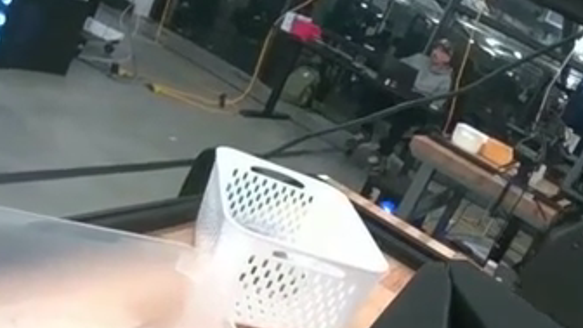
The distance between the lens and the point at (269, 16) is 5.01 m.
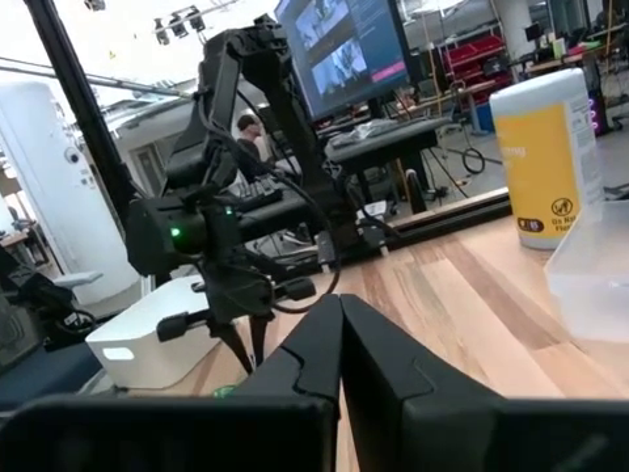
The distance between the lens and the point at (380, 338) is 0.08 m.
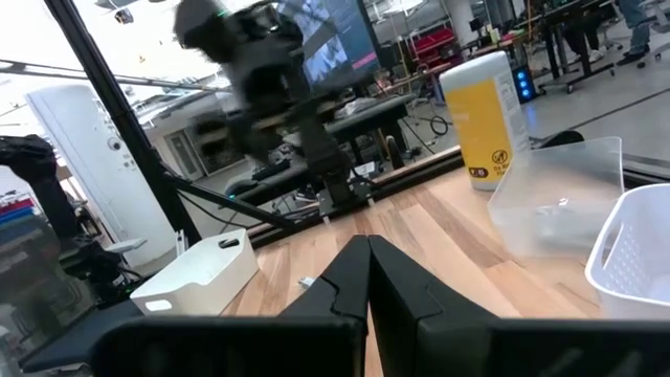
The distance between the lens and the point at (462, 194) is 0.63 m.
